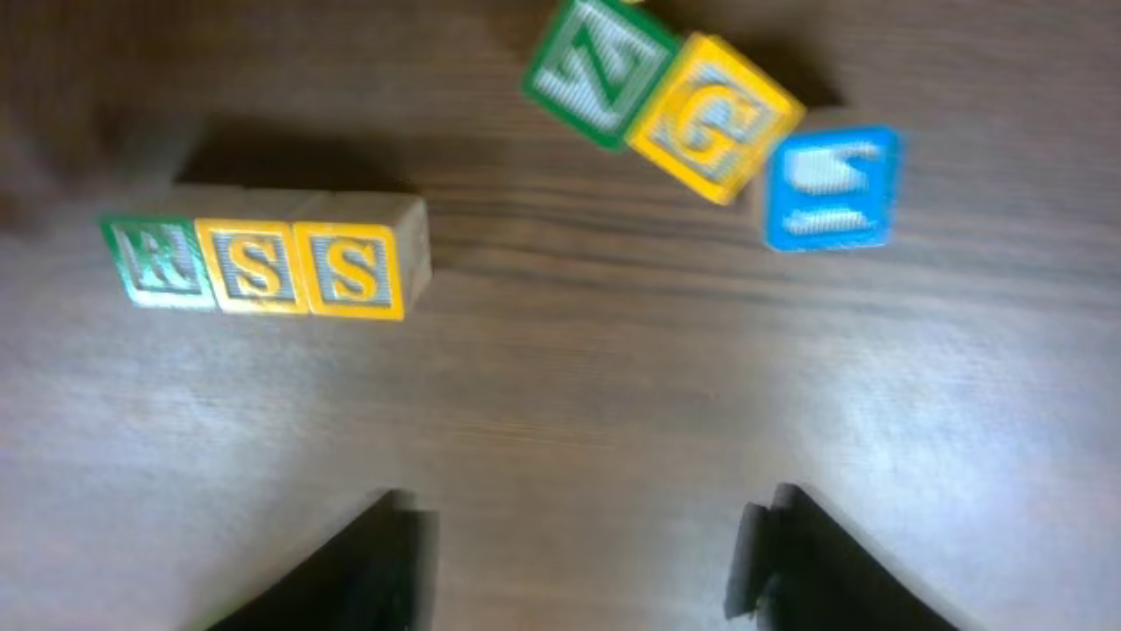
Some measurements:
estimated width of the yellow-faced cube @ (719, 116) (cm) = 3
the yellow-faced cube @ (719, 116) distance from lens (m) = 0.14
